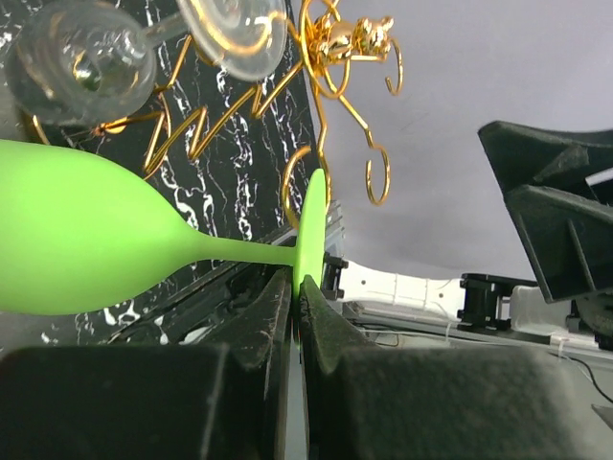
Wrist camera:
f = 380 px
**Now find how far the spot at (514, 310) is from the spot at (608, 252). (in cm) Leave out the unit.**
36.0

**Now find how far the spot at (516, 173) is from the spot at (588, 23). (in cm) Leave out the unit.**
47.9

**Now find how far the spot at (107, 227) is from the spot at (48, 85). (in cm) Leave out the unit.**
12.3

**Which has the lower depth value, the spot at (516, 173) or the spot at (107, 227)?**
spot at (107, 227)

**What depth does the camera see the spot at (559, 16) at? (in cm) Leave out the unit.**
55.0

